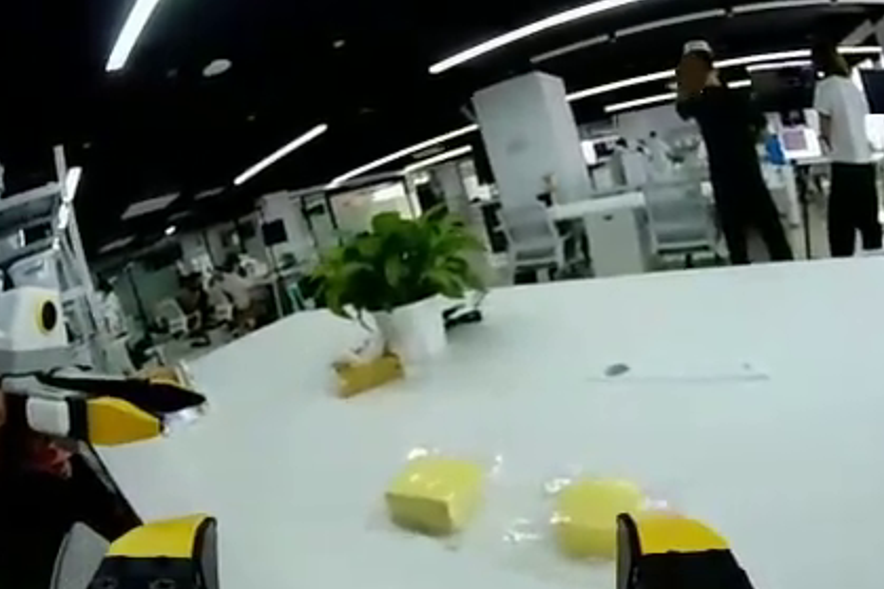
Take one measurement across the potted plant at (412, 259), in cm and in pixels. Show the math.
Real size ≈ 27.7 cm
Opposite edges: (372, 318), (445, 212)
Size in pixels = √((445 − 372)² + (318 − 212)²) = 129 px
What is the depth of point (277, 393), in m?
1.03
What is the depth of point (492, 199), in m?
5.44
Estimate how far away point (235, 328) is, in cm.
552.6
